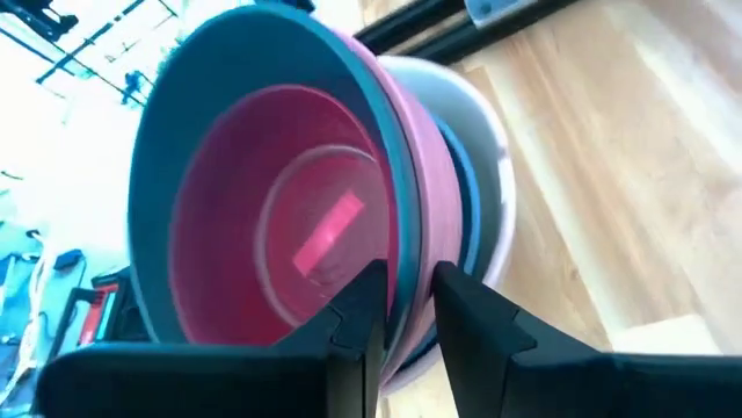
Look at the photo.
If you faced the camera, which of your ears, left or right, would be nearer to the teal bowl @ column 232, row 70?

Right

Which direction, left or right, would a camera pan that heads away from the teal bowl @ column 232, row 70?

Right

